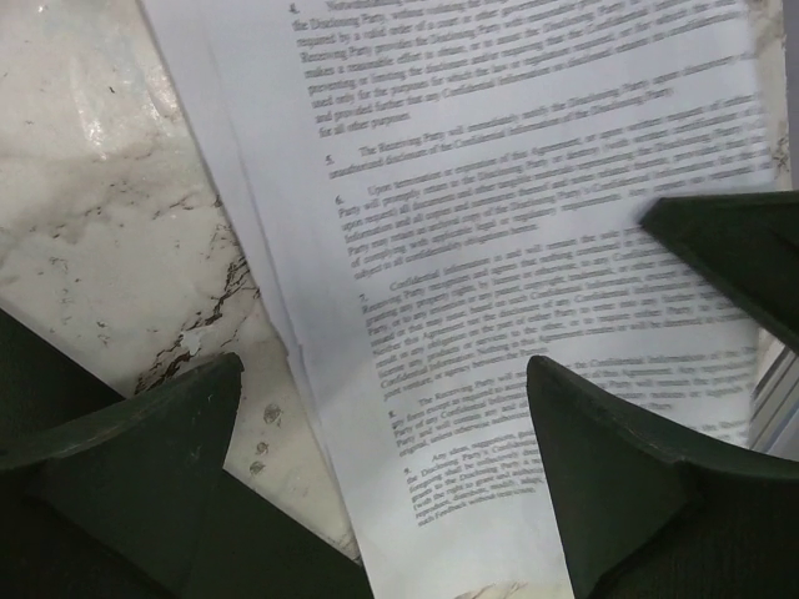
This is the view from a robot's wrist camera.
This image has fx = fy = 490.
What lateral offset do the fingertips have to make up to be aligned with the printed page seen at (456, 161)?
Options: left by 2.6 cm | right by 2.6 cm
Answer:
right by 2.6 cm
